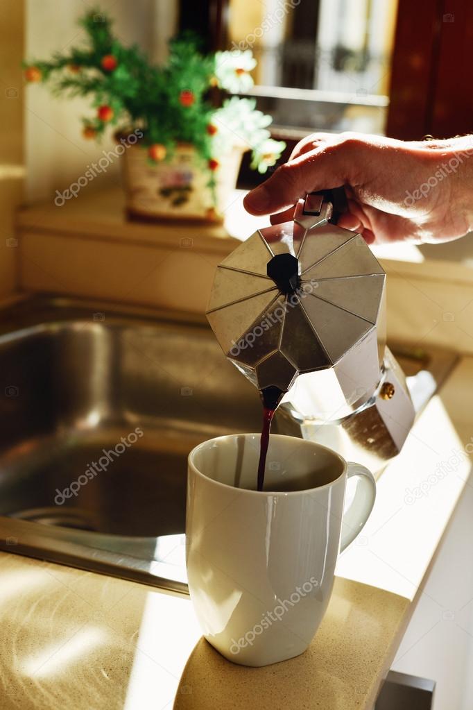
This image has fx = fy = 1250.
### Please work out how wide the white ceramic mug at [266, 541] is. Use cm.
8.1 cm

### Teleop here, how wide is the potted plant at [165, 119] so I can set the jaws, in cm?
23.0 cm

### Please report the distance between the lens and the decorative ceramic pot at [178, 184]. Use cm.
126.3 cm

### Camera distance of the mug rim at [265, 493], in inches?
25.2 in

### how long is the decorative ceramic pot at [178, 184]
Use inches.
4.4 in

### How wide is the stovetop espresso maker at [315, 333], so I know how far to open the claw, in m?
0.092 m

